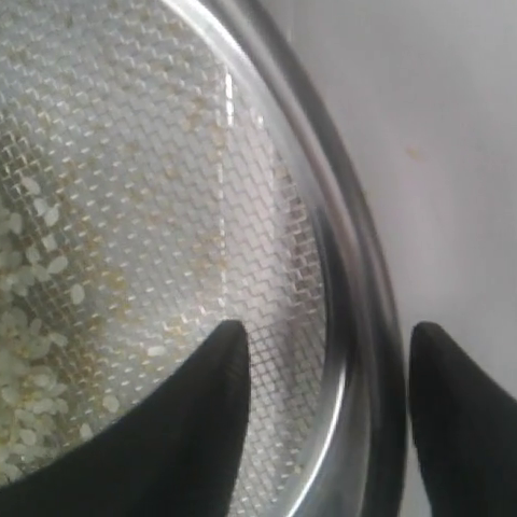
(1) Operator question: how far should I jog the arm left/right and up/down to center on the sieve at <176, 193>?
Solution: Left 34 mm and up 39 mm
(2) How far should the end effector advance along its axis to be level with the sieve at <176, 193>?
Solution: 15 mm
